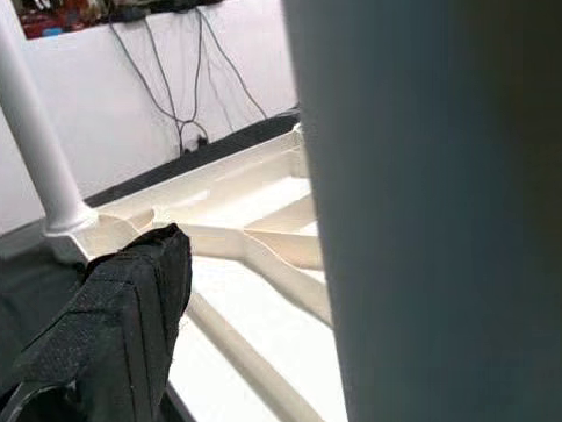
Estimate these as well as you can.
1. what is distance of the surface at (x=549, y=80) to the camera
The depth is 6.7 cm.
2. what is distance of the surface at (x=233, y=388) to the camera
The depth is 28.0 cm.
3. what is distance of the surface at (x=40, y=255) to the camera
The depth is 51.5 cm.
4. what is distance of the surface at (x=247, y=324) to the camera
The depth is 33.5 cm.
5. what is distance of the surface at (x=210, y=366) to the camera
The depth is 29.6 cm.
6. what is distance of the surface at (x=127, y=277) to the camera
The depth is 8.2 cm.
